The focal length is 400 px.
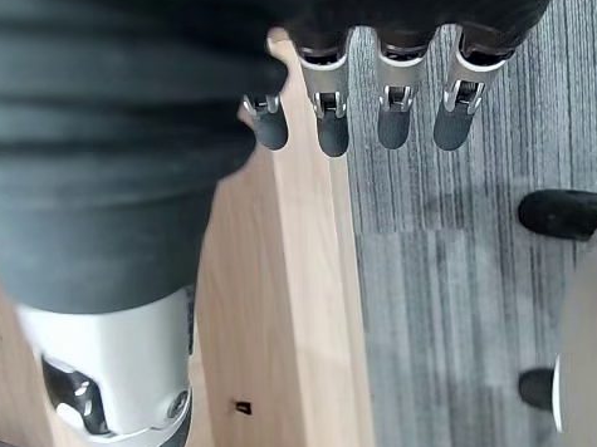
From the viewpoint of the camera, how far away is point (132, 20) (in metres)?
0.039

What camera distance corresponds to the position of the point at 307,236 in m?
0.687

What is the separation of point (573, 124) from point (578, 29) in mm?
123

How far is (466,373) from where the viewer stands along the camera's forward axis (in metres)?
0.627

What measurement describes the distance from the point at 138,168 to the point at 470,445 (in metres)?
0.759

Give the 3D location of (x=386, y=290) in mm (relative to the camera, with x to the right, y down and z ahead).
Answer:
(156, 119, 689)

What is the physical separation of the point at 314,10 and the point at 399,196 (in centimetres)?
62.0

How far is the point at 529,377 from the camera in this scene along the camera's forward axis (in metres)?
0.571

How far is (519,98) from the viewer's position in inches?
21.79

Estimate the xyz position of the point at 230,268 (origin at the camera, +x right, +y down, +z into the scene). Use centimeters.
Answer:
(-13.2, 8.8, 77.9)

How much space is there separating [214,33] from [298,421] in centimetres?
78.7

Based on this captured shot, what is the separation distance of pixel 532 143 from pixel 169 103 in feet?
2.033

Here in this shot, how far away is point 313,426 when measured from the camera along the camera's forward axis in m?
0.715

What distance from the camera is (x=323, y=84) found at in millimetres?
144

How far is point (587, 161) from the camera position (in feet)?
1.698

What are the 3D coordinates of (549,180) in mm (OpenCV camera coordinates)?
(352, -61, 543)

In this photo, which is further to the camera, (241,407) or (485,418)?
(241,407)

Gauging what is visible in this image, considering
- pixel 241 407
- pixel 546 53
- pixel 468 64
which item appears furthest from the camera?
pixel 241 407

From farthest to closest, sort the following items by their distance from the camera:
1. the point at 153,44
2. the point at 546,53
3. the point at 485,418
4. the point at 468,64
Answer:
the point at 485,418 > the point at 546,53 > the point at 468,64 > the point at 153,44

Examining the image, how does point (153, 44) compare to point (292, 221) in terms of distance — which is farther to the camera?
point (292, 221)

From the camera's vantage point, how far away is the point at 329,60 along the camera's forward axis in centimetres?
12.6

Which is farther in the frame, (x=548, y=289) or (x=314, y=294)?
(x=314, y=294)

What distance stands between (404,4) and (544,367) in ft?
2.148
